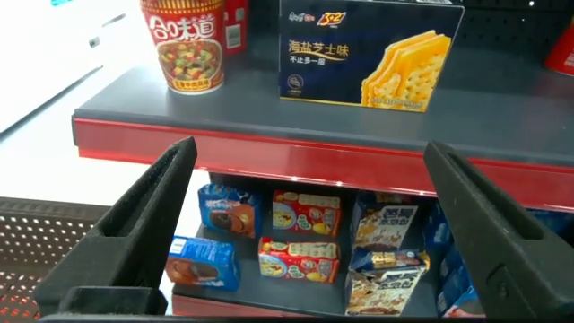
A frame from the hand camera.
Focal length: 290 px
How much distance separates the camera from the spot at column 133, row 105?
Approximately 29.5cm.

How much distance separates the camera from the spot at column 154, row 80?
Approximately 33.6cm.

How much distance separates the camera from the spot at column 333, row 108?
Approximately 29.8cm.

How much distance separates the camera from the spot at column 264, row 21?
Approximately 45.6cm.

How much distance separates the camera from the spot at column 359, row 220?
Approximately 55.0cm.

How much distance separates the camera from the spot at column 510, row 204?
Approximately 8.8cm.

